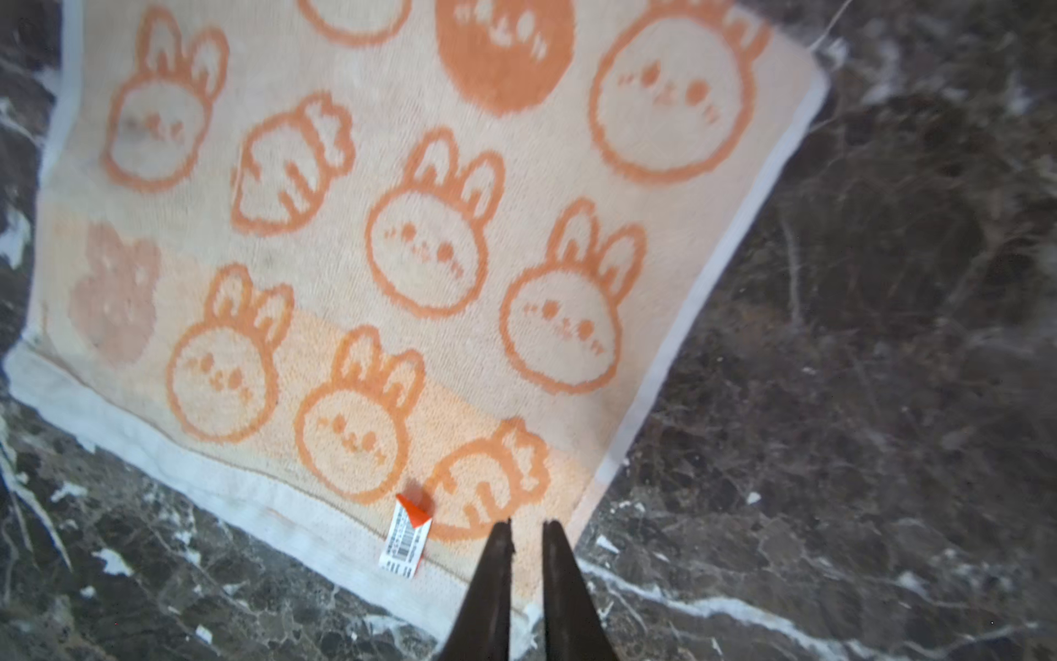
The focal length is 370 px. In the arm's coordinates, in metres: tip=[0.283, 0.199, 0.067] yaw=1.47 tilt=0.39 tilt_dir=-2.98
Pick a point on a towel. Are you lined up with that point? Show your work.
Towel: at (394, 221)
Going straight down, the gripper lands at: (536, 452)
Offset right in the picture ≈ -0.055 m
Offset up in the picture ≈ 0.086 m
Picture right, in the arm's axes = (cos(yaw), sin(yaw)) = (cos(1.47), sin(1.47)) = (0.101, 0.995)
Picture up, in the arm's axes = (-sin(yaw), cos(yaw)) = (-0.995, 0.101)
Move = offset right * picture right + offset up * picture up = -0.055 * (0.101, 0.995) + 0.086 * (-0.995, 0.101) = (-0.091, -0.046) m
Target = tip + move = (0.283, 0.199) + (-0.091, -0.046) = (0.192, 0.153) m
Distance to move = sqrt((-0.091)^2 + (-0.046)^2) = 0.102 m
Lined up (within 0.02 m)? 0.102 >= 0.02, so no
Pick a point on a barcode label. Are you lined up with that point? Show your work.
Barcode label: at (405, 540)
Going straight down, the gripper lands at: (536, 452)
Offset right in the picture ≈ -0.056 m
Offset up in the picture ≈ -0.038 m
Picture right, in the arm's axes = (cos(yaw), sin(yaw)) = (cos(1.47), sin(1.47)) = (0.101, 0.995)
Picture up, in the arm's axes = (-sin(yaw), cos(yaw)) = (-0.995, 0.101)
Move = offset right * picture right + offset up * picture up = -0.056 * (0.101, 0.995) + (-0.038) * (-0.995, 0.101) = (0.032, -0.060) m
Target = tip + move = (0.283, 0.199) + (0.032, -0.060) = (0.315, 0.139) m
Distance to move = sqrt(0.032^2 + (-0.060)^2) = 0.068 m
Lined up (within 0.02 m)? 0.068 >= 0.02, so no
